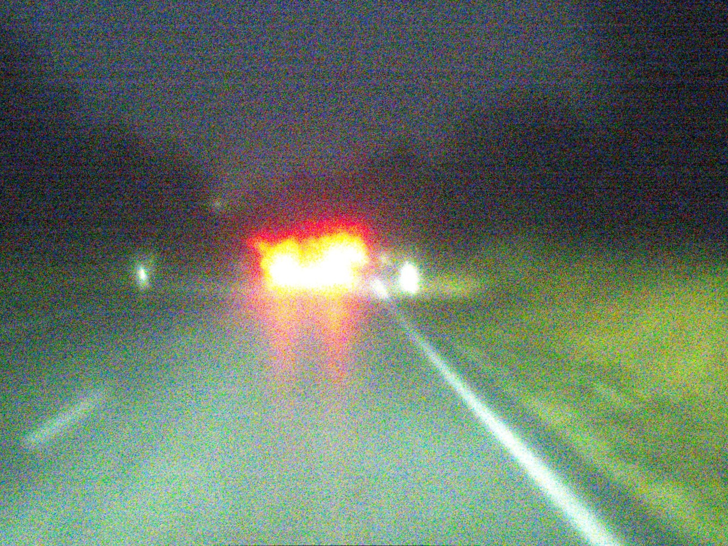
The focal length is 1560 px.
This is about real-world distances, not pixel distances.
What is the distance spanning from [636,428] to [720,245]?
49.0 feet

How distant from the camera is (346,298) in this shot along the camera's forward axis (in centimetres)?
4014

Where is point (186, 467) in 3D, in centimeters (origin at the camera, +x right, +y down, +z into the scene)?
(-123, 134, 1079)

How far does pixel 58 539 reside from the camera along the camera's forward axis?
26.4ft

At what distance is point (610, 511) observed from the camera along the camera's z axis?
9.06 m

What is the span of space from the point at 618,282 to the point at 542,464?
20.8 metres

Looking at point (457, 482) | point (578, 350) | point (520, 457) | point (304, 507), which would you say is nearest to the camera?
point (304, 507)

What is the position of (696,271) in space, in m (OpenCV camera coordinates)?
(5.78, -0.03, 27.26)

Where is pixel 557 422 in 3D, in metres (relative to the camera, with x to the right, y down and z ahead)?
(1.70, 1.30, 13.75)

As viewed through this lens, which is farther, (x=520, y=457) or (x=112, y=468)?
(x=520, y=457)

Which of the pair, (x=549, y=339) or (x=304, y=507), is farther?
(x=549, y=339)

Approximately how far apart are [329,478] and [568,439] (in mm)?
3363

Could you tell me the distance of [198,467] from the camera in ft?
35.3

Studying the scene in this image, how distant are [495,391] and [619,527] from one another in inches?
330

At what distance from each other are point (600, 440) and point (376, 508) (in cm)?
332

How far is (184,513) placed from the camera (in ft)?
29.4

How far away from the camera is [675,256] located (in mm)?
30940

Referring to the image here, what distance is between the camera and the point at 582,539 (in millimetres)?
8419

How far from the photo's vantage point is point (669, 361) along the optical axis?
2023 centimetres

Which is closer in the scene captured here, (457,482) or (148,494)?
(148,494)

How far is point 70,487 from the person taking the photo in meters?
9.74

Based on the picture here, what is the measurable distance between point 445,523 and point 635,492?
6.51ft

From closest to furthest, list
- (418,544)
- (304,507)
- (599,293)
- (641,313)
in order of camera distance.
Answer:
(418,544) < (304,507) < (641,313) < (599,293)
